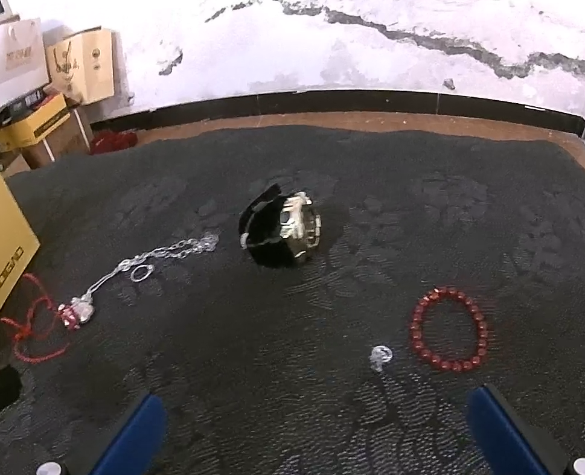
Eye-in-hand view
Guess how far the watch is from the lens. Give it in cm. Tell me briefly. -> Looks like 28 cm.
